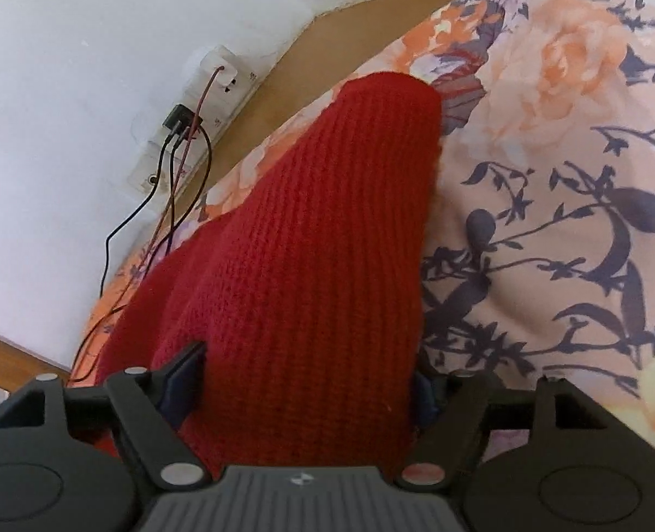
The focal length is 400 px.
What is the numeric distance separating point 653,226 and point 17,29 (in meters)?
0.71

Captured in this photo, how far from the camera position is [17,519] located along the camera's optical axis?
0.04 metres

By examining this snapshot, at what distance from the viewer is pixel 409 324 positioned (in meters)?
0.12

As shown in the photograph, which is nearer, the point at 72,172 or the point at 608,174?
the point at 608,174

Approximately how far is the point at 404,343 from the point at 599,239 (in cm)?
10.4

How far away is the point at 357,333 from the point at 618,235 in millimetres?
121

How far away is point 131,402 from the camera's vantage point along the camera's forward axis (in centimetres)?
7.5

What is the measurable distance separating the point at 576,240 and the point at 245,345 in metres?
0.14

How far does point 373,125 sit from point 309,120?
22.6 cm

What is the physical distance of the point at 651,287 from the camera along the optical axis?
4.74 inches

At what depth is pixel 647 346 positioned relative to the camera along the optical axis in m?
0.12

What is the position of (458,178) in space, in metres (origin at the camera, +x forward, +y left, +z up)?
(0.222, -0.075, 0.049)

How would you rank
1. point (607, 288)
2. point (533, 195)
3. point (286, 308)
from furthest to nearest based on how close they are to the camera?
point (533, 195) > point (607, 288) > point (286, 308)

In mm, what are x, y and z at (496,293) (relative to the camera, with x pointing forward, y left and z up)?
(171, -75, -12)

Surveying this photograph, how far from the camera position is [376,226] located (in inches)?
5.31

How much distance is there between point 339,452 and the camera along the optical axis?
0.10 metres

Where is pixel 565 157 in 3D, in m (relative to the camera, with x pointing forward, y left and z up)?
(0.172, -0.118, 0.052)

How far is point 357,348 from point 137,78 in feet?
1.92

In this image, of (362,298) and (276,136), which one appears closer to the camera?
(362,298)

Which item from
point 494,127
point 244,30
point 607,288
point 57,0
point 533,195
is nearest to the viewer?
point 607,288

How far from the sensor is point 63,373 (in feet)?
1.98

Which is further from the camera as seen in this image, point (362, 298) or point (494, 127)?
point (494, 127)

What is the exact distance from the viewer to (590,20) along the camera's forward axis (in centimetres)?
17.2
